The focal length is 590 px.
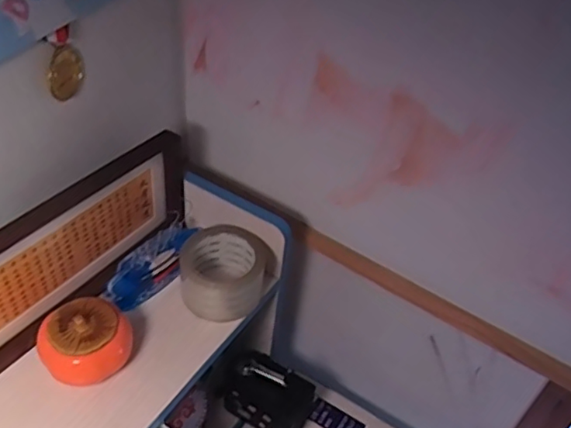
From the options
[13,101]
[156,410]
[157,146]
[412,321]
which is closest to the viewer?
[13,101]

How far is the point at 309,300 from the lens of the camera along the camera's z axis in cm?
86.1

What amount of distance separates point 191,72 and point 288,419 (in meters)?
0.470

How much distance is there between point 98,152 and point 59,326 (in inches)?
7.83

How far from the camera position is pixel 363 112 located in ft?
2.004

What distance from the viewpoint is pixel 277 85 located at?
26.09 inches

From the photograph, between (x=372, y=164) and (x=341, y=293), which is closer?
(x=372, y=164)

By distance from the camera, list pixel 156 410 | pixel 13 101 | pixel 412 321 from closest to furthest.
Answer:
1. pixel 13 101
2. pixel 156 410
3. pixel 412 321

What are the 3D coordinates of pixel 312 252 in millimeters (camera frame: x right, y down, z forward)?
(36, 51, 779)

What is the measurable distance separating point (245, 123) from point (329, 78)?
0.143 metres

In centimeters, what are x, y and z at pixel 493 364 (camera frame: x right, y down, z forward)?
(26.0, 18.8, 73.1)

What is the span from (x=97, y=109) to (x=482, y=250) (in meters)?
0.444

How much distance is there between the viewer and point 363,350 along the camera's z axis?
86.5 centimetres

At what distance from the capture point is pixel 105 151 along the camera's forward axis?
665 mm

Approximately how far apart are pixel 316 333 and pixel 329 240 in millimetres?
213

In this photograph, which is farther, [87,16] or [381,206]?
[381,206]

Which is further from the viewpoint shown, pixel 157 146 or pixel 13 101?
pixel 157 146

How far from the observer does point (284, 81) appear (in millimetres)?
654

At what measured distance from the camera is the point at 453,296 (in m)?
0.684

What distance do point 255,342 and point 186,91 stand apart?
36.3 cm

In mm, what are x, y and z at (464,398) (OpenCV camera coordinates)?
(247, 255, 807)

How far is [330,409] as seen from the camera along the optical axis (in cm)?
85.3

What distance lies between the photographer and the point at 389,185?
2.130 feet
